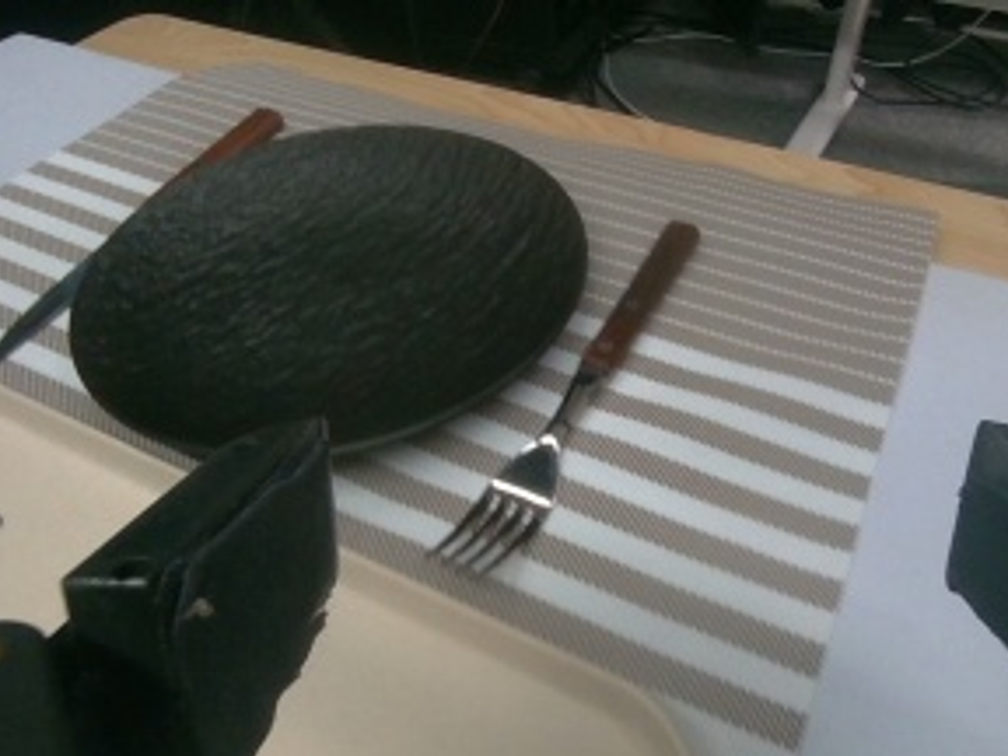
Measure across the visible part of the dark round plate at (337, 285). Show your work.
Physical span ≈ 20.3 cm
Edge pixels: (82, 288), (579, 288)
Span in pixels = 579 - 82 = 497 px
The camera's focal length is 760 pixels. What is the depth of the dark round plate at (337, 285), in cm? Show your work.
Distance = focal length * physical span / span in pixels = 760 * 20.3 / 497 = 31.0 cm
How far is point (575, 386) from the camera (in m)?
0.290
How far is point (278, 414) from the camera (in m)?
0.273
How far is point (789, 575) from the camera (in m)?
0.242
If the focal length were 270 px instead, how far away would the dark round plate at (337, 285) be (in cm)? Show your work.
Distance = focal length * physical span / span in pixels = 270 * 20.3 / 497 = 11.0 cm
